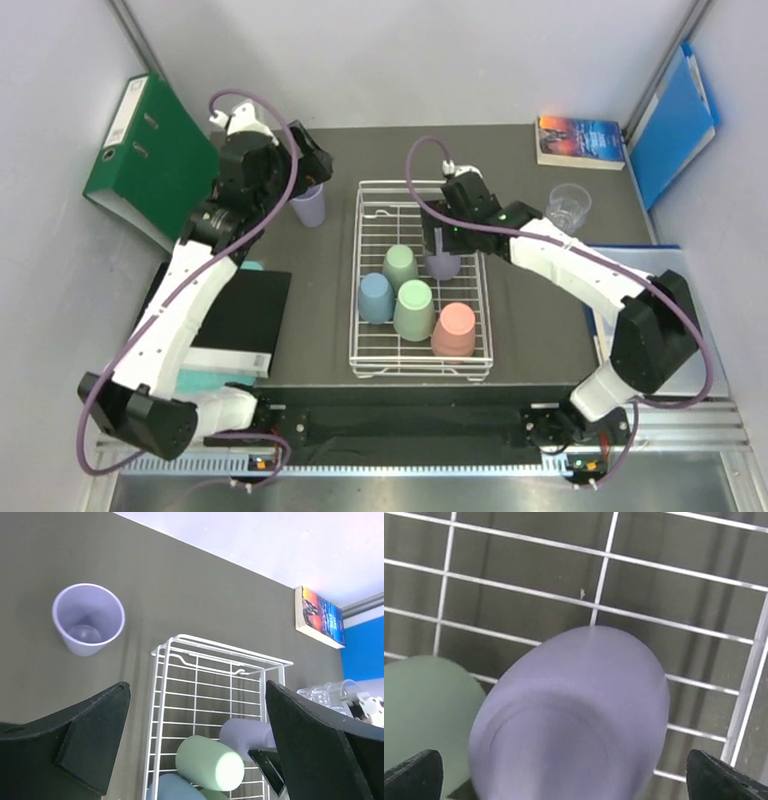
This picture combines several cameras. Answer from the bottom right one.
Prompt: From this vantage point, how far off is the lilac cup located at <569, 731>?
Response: approximately 12.1cm

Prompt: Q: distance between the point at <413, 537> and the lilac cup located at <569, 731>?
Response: approximately 21.6cm

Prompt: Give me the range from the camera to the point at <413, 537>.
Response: approximately 28.4cm

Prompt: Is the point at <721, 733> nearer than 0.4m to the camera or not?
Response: yes

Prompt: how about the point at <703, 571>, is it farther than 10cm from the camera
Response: yes

